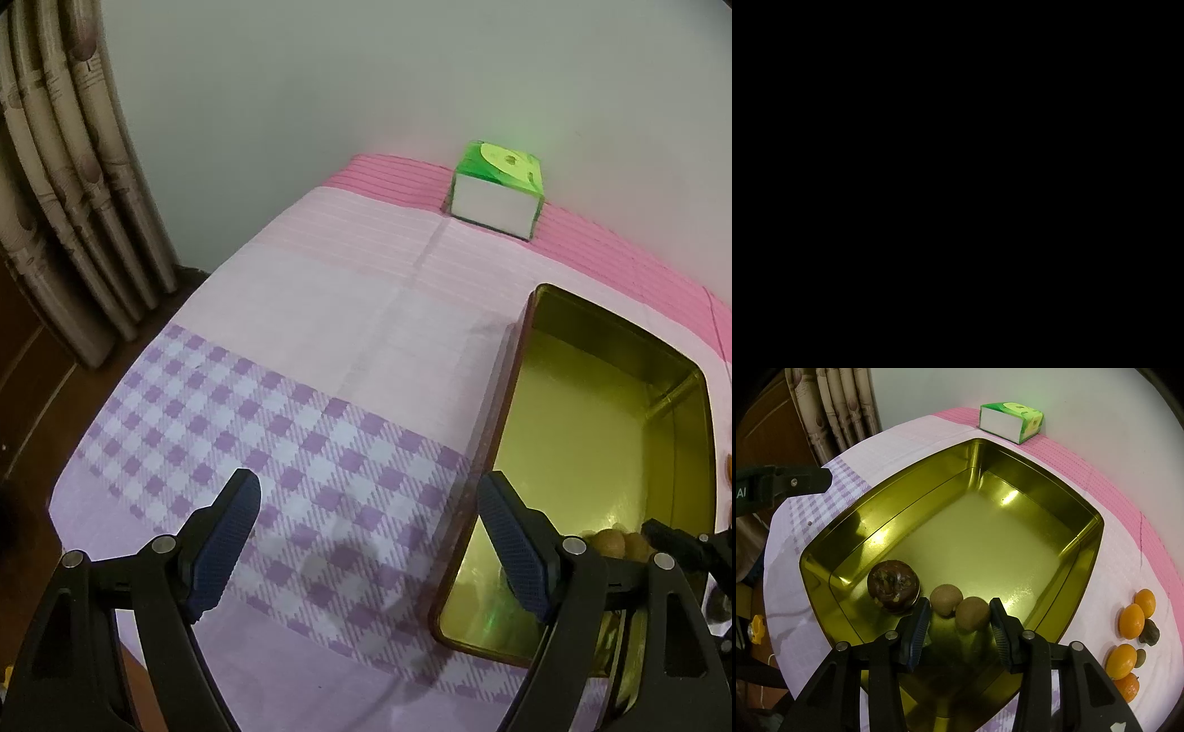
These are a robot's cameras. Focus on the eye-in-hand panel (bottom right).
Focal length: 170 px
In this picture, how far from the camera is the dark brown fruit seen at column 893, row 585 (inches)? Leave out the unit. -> 4.6
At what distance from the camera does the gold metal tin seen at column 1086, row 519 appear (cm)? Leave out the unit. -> 14.4
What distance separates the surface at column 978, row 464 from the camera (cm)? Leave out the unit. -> 20.1
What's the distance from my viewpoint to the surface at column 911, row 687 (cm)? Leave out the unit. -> 10.4
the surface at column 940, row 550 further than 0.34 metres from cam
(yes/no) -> no
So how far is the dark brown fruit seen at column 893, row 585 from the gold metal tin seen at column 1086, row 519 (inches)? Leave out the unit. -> 7.7
